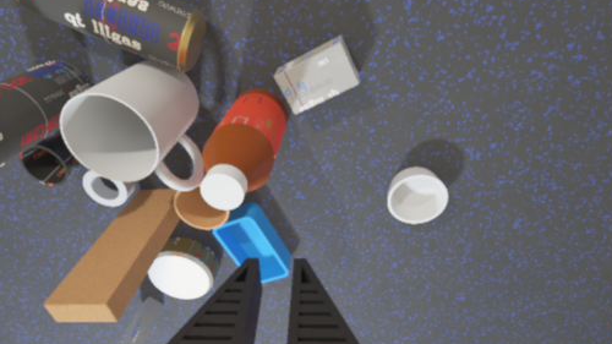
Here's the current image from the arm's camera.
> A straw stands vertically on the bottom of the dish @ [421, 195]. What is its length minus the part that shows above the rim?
Around 0.8 inches.
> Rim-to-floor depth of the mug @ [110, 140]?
Around 3.7 inches.
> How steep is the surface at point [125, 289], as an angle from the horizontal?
Around 90 degrees.
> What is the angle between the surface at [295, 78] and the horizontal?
Around 0 degrees.
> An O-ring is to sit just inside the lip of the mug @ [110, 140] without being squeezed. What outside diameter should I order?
Around 2.9 inches.
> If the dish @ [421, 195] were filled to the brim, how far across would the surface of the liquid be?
Around 2.2 inches.
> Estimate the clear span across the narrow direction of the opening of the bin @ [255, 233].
Around 1.9 inches.
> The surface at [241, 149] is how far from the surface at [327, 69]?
Around 4.2 inches.
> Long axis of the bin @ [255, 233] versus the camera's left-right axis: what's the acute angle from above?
Around 65 degrees.
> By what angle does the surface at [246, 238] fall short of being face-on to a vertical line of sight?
Around 0 degrees.
